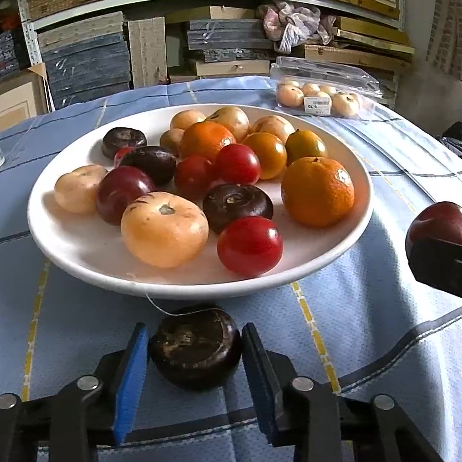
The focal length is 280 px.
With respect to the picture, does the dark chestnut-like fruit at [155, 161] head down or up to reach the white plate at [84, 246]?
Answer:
Down
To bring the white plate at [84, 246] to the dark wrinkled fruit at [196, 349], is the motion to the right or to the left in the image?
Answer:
Right
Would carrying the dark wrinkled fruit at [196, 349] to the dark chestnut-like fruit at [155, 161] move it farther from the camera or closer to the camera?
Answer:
Farther
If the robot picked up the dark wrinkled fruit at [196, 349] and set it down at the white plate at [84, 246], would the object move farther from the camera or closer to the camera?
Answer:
Farther
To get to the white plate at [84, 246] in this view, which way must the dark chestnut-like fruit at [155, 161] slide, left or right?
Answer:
Left
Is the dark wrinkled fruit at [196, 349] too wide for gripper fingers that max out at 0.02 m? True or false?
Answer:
True
